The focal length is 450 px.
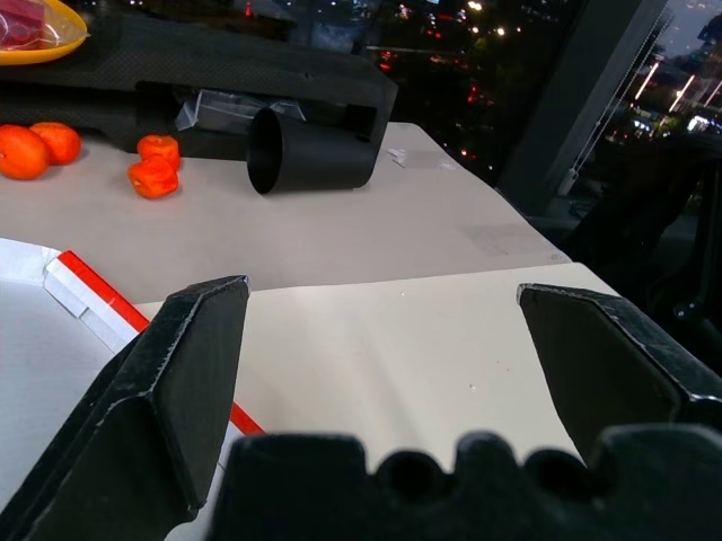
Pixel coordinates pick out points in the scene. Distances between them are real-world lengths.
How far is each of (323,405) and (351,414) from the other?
1.5 cm

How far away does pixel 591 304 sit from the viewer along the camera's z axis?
3.00 inches

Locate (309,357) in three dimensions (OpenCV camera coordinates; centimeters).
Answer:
(-2.5, 4.9, 24.8)

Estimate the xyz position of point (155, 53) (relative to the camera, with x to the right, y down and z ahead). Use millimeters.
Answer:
(-153, -166, 337)

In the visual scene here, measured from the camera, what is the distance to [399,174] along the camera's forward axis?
1.725ft

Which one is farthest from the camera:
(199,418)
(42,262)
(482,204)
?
(482,204)

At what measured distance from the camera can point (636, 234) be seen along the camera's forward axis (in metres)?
0.850

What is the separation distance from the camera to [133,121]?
347mm

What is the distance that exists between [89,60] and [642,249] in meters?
0.909

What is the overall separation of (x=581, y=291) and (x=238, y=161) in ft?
1.302

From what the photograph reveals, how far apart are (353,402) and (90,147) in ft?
1.029

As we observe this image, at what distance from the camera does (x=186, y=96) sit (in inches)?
14.28

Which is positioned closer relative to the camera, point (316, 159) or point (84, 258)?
point (84, 258)

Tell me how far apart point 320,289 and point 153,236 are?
0.389 ft

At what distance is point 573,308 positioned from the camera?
0.266 ft

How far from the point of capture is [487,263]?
1.350 feet

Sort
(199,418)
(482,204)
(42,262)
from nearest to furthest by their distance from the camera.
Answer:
(199,418) < (42,262) < (482,204)

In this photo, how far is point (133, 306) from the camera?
21.6cm

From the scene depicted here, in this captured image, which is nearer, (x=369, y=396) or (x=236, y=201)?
(x=369, y=396)

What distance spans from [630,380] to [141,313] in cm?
20.3

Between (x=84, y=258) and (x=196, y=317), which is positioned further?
(x=84, y=258)

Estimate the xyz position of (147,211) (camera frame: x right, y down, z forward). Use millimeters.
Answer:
(-151, -43, 322)

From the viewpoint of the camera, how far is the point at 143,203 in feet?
1.080
